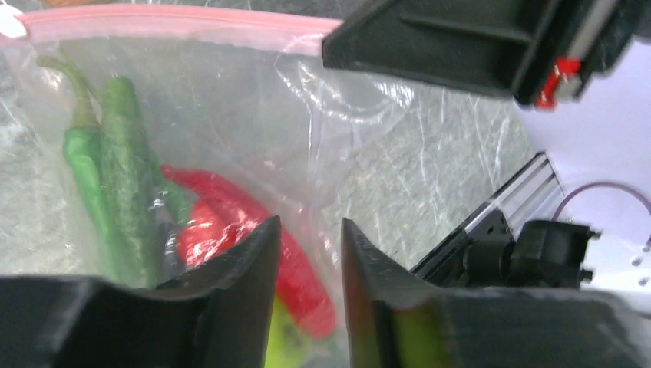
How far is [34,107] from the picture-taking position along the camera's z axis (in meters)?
0.26

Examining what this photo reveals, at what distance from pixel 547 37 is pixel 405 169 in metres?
0.32

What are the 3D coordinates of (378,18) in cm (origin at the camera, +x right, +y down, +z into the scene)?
(2.1, -6.7, 13.2)

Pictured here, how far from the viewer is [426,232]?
1.442ft

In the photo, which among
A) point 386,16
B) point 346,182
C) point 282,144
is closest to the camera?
point 386,16

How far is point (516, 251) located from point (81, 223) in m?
0.43

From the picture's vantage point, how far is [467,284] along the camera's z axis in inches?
17.26

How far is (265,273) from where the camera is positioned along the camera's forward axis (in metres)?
0.12

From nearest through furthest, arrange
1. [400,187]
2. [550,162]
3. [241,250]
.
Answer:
[241,250]
[400,187]
[550,162]

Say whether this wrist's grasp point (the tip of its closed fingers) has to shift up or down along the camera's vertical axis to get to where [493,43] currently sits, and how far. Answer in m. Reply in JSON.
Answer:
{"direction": "up", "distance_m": 0.075}

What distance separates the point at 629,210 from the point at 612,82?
222 millimetres

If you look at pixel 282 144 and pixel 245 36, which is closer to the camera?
pixel 245 36

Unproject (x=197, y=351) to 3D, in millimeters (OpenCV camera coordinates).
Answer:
(-23, 30, 60)

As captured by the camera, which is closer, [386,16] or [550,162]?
[386,16]

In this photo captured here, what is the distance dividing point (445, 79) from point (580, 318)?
124mm

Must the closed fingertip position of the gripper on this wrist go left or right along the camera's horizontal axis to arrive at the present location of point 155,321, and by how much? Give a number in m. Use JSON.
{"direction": "left", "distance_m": 0.018}

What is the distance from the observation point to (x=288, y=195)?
0.35 m

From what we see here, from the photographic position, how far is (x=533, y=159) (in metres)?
0.59

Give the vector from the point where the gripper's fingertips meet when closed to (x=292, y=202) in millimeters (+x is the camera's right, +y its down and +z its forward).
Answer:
(-29, 0, 206)

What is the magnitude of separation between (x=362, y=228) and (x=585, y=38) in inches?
11.85

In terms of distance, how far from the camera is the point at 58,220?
0.26m

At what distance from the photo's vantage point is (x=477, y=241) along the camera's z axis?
0.46m

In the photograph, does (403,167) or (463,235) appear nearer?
(403,167)

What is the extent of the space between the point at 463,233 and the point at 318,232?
0.755ft

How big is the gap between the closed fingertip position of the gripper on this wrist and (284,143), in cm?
22.2

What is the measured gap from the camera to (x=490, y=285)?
0.41m

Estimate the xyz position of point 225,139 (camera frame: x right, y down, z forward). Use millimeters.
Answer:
(-99, -46, 330)
